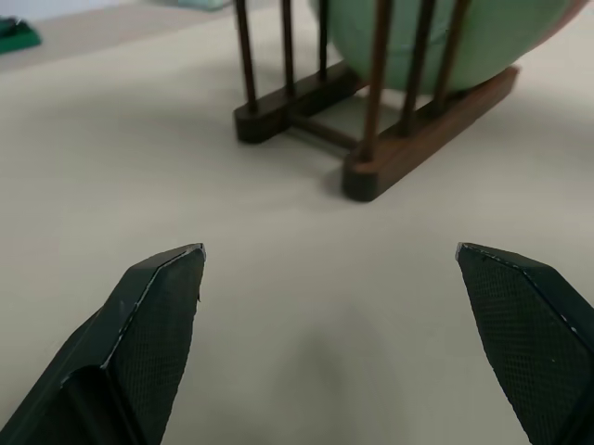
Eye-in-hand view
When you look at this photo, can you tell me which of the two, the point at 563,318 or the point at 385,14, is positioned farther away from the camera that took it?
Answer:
the point at 385,14
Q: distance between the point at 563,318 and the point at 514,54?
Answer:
roughly 20.9 cm
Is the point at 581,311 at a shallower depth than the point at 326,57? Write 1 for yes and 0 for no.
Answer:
1
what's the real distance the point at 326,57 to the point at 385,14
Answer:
roughly 12.9 cm
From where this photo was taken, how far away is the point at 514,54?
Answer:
roughly 21.4 cm
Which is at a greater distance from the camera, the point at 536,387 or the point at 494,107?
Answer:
the point at 494,107
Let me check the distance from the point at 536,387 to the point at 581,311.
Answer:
roughly 1.7 cm
